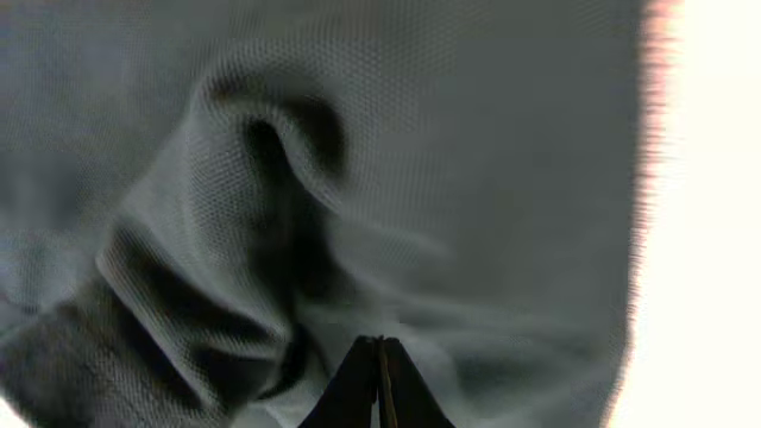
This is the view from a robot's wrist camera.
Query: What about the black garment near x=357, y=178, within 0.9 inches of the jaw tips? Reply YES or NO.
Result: NO
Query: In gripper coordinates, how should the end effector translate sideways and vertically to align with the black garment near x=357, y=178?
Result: left: 0.2 inches / up: 1.4 inches
